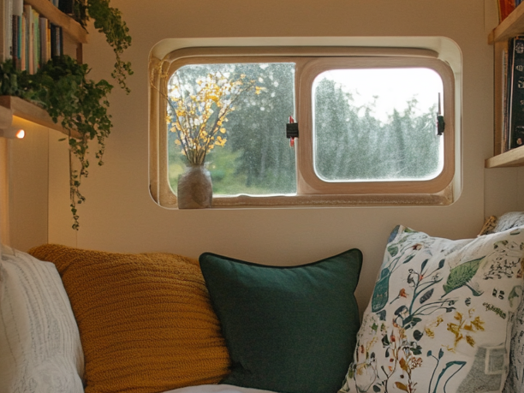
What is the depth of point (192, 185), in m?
2.359
